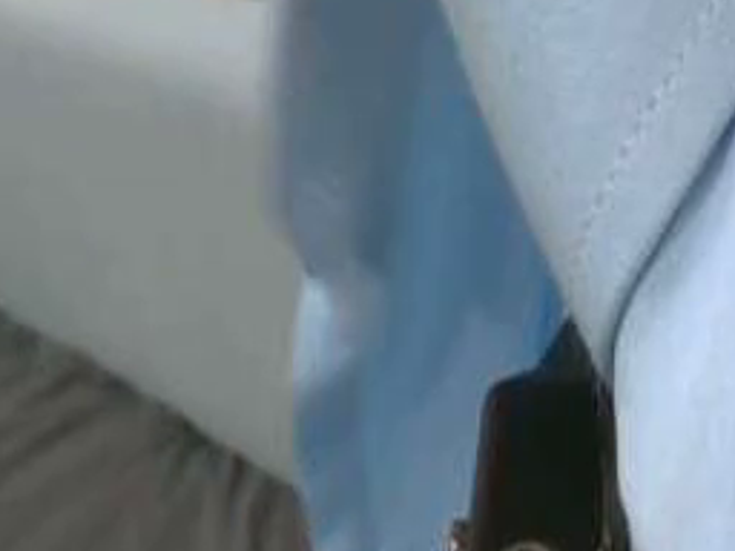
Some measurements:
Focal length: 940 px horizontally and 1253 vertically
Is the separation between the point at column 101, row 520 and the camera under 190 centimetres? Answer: Yes.
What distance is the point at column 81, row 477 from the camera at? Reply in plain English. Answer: The picture puts the point at column 81, row 477 at a depth of 107.8 centimetres.
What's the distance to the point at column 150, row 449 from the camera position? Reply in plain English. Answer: The point at column 150, row 449 has a depth from the camera of 110.0 centimetres.
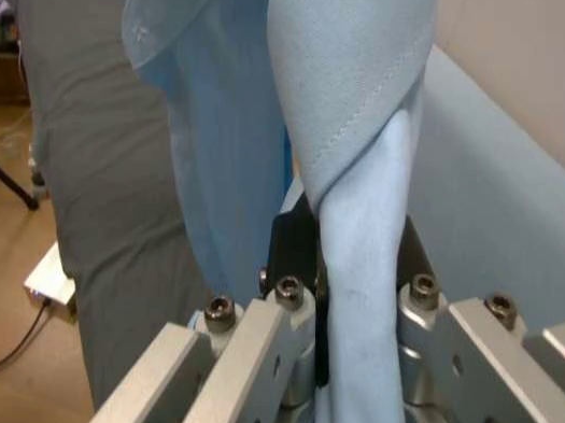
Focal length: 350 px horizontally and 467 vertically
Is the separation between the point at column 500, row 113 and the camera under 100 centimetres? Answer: Yes.
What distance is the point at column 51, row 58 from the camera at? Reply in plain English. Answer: The picture puts the point at column 51, row 58 at a depth of 94.1 centimetres.
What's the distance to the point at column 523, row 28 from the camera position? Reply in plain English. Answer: The point at column 523, row 28 has a depth from the camera of 59.5 centimetres.
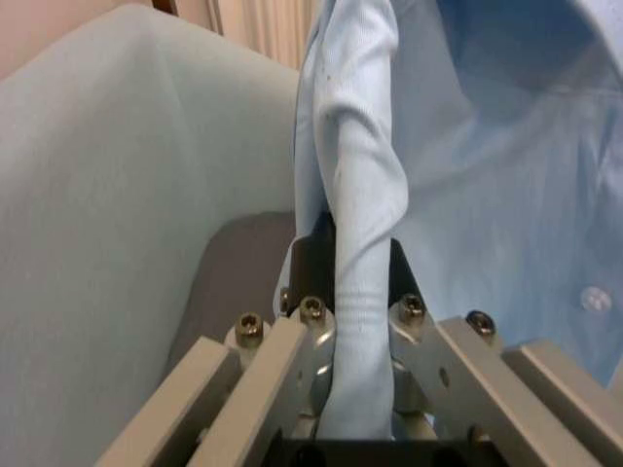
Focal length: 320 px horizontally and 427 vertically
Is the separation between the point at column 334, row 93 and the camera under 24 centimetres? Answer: Yes.
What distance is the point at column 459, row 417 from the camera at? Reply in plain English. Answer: The picture puts the point at column 459, row 417 at a depth of 7.8 centimetres.
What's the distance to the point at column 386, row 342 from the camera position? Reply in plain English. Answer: The point at column 386, row 342 has a depth from the camera of 10.0 centimetres.
